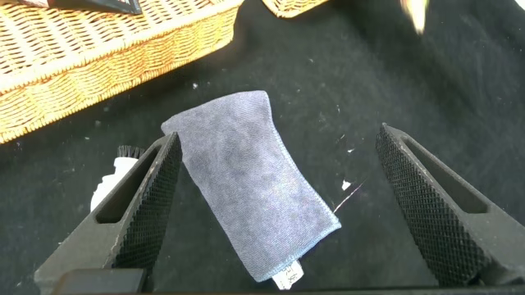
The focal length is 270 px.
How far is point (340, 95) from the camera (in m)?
0.346
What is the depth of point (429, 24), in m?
0.452
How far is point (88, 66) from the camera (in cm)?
21.1
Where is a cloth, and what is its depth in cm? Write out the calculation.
Pixel: (276, 217)
Opposite edges: (208, 102), (301, 256)
Apparent span = sqrt((301 - 208)^2 + (256 - 102)^2) = 180 px
Actual span: about 16.7 cm
Depth = focal length * actual span / apparent span = 270 * 16.7 / 180 = 25.1 cm
